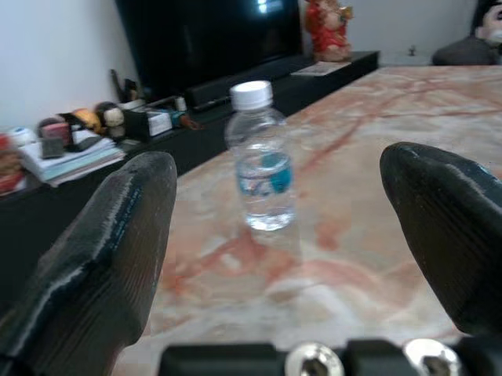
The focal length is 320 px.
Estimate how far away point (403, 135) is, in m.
0.436
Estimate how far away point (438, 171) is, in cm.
7.2
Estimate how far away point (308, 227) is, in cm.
30.0
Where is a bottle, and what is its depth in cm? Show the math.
Position in the image: (255, 135)
Endpoints: (249, 82), (270, 230)
Size in the image = sqrt((270 - 249)**2 + (230 - 82)**2) = 149 px
True size ~ 13.5 cm
Distance from the camera = focal length * true size / size in the image = 320 * 13.5 / 149 = 29.0 cm
